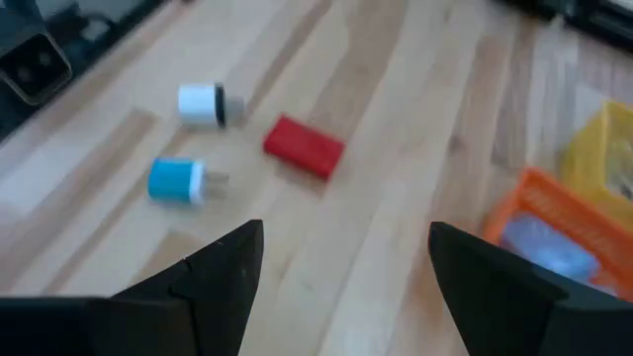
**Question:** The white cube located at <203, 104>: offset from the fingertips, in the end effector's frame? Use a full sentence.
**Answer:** Measured from the fingertips in the gripper frame, the white cube located at <203, 104> lies 3.9 inches left, 0.9 inches up and 6.4 inches forward.

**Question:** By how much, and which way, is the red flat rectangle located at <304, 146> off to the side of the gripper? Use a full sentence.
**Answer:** To be in line with the red flat rectangle located at <304, 146>, the fingertips should slide 0.8 inches left.

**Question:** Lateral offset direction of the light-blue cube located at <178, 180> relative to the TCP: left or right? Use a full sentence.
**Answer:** Compared with the jaws, the light-blue cube located at <178, 180> is off to the left.

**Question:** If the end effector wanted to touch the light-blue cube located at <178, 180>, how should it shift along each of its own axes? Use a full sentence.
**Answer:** The hand-frame displacement from the fingertips to the light-blue cube located at <178, 180> is 4.2 inches left, 0.9 inches down and 4.4 inches forward.

